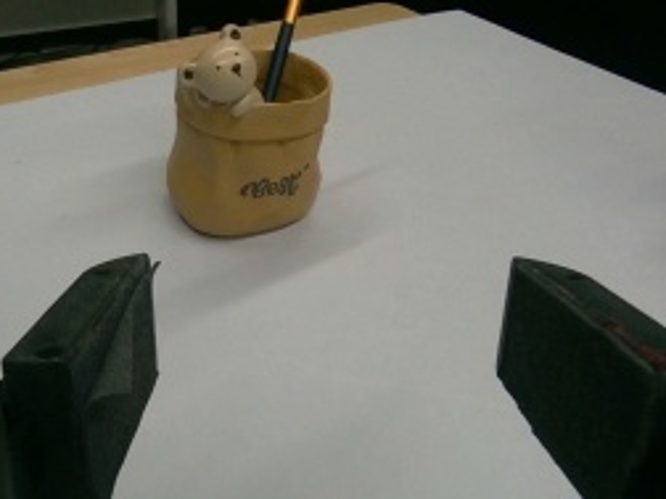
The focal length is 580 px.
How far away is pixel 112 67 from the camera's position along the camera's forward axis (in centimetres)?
49.2

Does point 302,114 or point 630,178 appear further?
point 630,178

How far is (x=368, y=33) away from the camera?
0.590 meters

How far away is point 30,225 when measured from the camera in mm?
289

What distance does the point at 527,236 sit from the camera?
358 mm

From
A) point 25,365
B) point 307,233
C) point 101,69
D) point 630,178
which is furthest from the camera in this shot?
point 101,69

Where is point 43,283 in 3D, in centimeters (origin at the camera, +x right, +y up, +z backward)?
(-13.8, -1.6, -25.9)

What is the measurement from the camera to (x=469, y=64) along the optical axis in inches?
22.06

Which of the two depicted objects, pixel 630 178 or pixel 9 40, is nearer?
pixel 630 178

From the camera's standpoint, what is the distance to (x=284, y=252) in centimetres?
30.7

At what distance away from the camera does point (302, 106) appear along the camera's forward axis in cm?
27.6

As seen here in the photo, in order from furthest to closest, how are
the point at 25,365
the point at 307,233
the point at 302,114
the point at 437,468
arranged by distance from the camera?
1. the point at 307,233
2. the point at 302,114
3. the point at 437,468
4. the point at 25,365

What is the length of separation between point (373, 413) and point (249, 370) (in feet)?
0.180

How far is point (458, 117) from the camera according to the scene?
47.2 cm

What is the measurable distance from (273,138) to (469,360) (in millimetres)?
139

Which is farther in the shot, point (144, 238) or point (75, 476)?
point (144, 238)

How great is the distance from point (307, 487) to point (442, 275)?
14.8cm

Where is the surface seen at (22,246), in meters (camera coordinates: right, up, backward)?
(-0.157, 0.001, -0.275)

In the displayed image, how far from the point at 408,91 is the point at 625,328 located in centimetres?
44.1

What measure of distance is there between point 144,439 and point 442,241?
0.203 meters

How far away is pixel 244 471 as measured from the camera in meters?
0.206

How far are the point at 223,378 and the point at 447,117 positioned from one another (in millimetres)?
313

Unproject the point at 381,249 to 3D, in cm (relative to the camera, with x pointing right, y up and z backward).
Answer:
(2.6, 0.0, -32.5)
